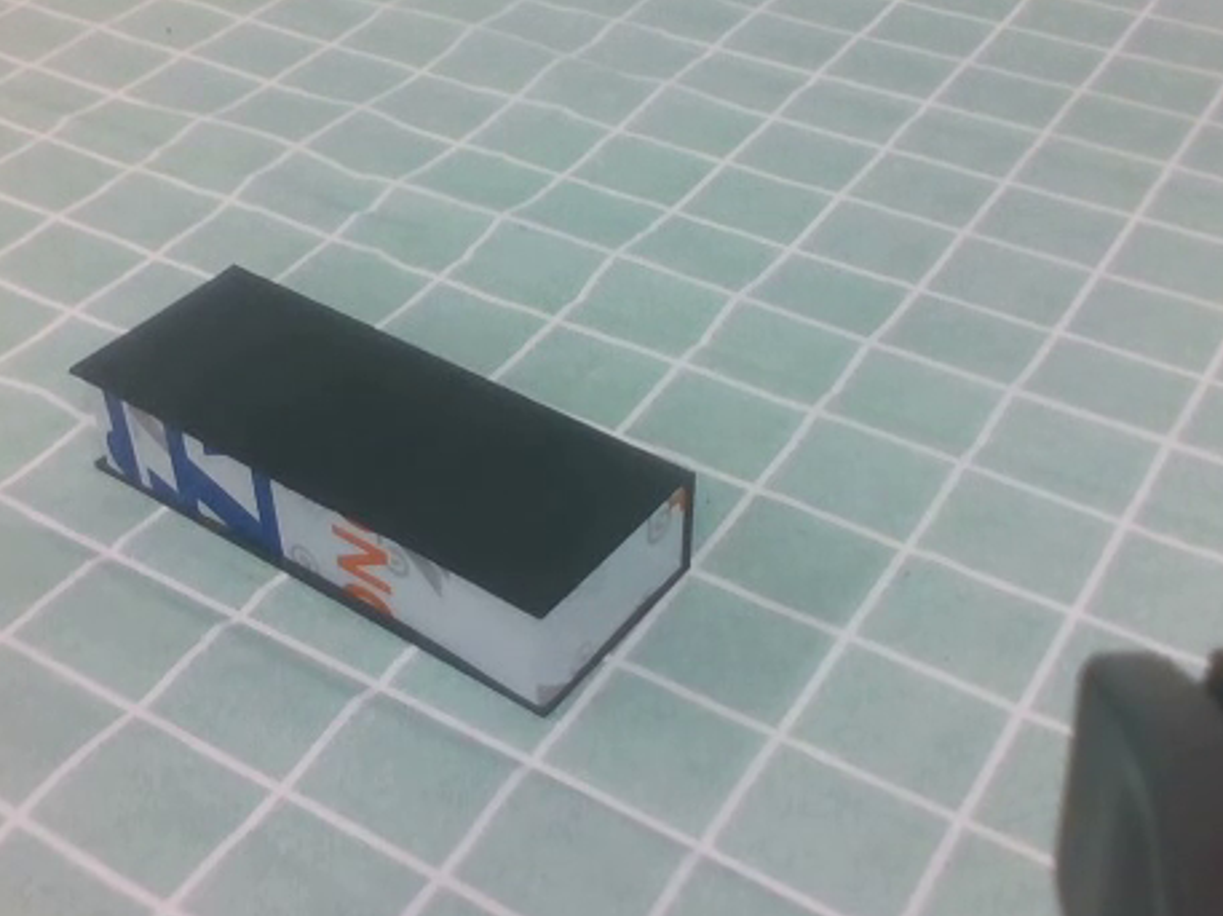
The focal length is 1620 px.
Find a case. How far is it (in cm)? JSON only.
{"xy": [381, 483], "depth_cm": 43.2}
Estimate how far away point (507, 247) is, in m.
0.588
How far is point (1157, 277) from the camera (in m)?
0.571
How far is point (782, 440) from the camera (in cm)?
50.5
